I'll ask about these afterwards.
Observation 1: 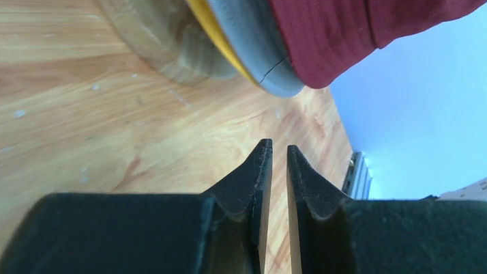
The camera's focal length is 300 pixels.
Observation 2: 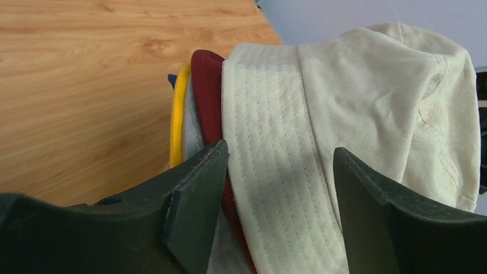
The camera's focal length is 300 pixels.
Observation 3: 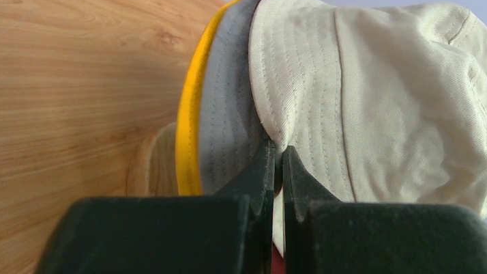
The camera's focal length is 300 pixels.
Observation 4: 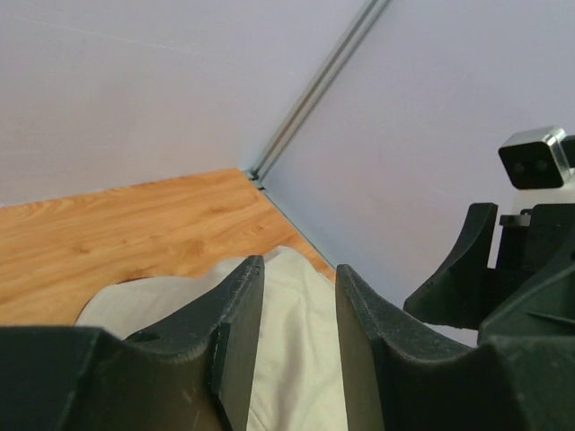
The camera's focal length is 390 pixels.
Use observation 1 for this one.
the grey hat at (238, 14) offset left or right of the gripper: Left 2.1 centimeters
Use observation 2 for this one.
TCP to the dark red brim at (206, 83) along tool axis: 3.9 centimeters
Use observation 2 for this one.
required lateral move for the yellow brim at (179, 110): Left
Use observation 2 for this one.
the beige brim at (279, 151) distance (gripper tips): 1.2 centimeters
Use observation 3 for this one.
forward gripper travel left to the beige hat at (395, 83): 3.6 centimeters
